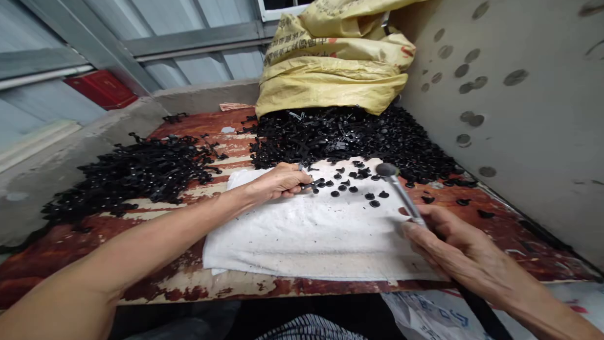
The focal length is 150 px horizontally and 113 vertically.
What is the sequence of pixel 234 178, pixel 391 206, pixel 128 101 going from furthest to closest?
pixel 128 101 → pixel 234 178 → pixel 391 206

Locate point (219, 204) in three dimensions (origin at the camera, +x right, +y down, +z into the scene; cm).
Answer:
(-10.4, 5.8, 18.6)

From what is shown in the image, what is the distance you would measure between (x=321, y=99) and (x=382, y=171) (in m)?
0.300

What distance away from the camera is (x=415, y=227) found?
7.48 inches

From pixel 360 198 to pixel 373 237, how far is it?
83 millimetres

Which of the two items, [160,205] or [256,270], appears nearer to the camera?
[256,270]

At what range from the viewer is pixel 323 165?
353mm

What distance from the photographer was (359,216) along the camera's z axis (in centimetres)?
26.1

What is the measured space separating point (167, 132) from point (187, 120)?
120mm

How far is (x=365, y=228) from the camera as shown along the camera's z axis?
0.245m

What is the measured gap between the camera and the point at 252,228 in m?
0.257

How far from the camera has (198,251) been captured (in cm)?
25.1

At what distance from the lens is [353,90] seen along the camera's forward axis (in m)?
0.373

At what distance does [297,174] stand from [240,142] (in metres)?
0.347

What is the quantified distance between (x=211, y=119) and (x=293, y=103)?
1.455ft

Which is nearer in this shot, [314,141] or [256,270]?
[256,270]

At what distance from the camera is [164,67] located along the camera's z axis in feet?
2.052

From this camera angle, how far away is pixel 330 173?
33.6 cm

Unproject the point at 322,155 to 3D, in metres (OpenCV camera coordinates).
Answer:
(0.046, -0.046, 0.359)

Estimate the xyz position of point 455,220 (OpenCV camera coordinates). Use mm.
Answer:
(164, 72, 174)

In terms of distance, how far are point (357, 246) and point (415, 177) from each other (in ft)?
0.725

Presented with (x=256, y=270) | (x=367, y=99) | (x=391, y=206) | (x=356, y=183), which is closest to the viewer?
(x=256, y=270)
